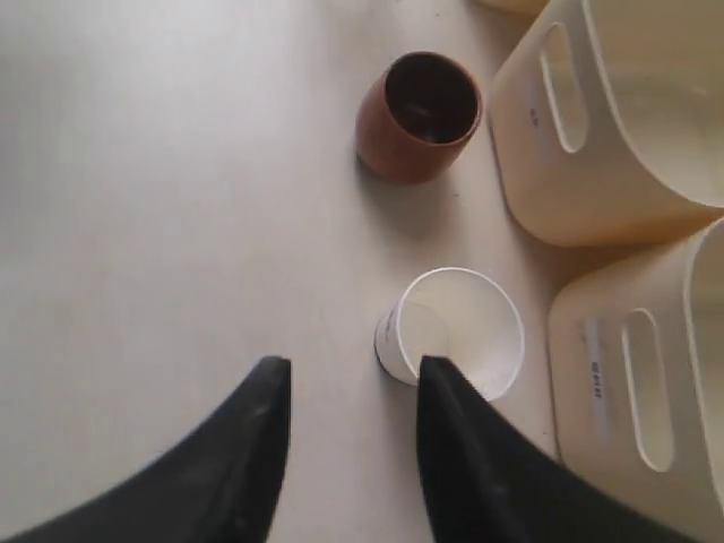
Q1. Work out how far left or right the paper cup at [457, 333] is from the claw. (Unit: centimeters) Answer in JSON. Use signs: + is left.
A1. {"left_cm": -6.6}

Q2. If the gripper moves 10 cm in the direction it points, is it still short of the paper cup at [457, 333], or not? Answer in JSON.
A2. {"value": true}

